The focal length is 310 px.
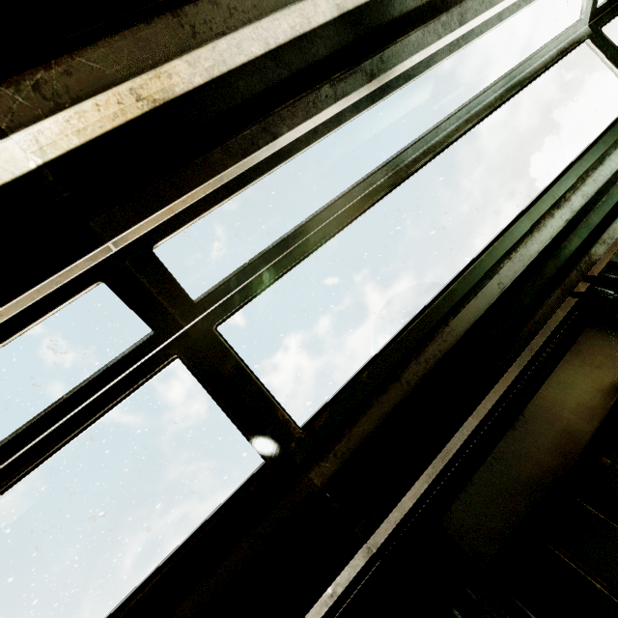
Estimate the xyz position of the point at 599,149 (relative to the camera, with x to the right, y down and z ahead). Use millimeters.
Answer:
(1955, -1077, 2082)

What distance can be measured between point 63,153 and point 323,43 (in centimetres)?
102

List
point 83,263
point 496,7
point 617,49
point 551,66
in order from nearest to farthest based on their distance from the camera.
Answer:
point 83,263, point 496,7, point 551,66, point 617,49

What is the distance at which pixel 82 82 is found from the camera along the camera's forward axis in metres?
0.86

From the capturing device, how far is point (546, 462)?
134 cm

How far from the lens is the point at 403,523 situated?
134 cm

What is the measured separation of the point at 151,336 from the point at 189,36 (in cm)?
104

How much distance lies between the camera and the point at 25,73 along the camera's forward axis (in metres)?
0.79

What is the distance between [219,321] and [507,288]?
5.04ft

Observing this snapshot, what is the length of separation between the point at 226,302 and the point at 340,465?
0.87 meters

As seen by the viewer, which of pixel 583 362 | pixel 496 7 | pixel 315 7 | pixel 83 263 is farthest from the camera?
pixel 496 7

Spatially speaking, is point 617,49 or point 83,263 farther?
point 617,49

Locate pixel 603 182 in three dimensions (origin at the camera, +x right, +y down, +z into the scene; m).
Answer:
(1.93, -0.83, 2.02)

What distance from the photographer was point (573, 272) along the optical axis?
5.95 ft

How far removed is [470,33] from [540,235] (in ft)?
3.83

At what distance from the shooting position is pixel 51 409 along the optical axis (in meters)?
1.14

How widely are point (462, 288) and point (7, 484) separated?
6.92ft

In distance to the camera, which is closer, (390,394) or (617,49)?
(390,394)

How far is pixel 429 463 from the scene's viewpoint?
4.65 feet

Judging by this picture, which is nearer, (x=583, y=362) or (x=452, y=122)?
(x=583, y=362)

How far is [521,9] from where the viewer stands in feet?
5.99

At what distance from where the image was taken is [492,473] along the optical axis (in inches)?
53.9

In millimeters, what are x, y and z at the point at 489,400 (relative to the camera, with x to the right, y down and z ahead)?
(898, 455, 1541)
